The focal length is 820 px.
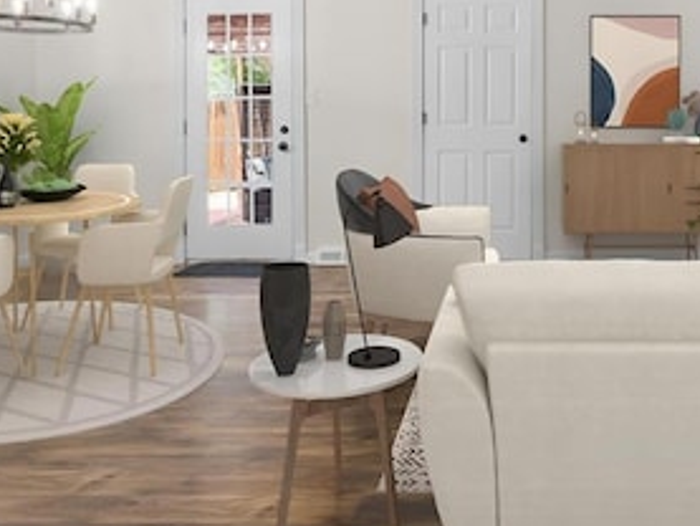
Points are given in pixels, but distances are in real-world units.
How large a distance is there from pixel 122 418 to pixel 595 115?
158 inches

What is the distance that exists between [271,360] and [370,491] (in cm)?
63

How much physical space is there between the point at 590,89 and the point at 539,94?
390mm

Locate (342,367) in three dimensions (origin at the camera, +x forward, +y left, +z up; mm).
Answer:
(2457, 4, -290)

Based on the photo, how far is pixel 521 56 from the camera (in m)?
6.05

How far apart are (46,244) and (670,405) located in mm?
3899

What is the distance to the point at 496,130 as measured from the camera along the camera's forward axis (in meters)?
6.20

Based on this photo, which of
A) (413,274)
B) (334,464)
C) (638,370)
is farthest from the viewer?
(413,274)

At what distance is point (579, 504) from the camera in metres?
1.96

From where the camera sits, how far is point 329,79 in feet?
21.0

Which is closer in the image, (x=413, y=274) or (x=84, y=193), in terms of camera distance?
(x=413, y=274)

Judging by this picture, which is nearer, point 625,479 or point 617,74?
point 625,479

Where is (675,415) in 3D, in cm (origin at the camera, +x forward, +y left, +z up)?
(185, -75, -35)

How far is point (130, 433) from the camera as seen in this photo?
341 centimetres

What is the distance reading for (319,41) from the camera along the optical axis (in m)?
6.36

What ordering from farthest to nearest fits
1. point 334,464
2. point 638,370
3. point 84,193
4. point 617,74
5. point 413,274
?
point 617,74 > point 84,193 > point 413,274 > point 334,464 > point 638,370

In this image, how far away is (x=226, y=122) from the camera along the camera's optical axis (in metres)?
6.65

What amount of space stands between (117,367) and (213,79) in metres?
3.09

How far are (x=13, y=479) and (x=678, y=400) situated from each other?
7.30ft

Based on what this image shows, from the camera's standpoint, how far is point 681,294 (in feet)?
5.98

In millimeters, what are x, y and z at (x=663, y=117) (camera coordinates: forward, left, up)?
(5880, -2377, 1091)

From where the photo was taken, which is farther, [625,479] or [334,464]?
[334,464]

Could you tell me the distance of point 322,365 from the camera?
2490 millimetres
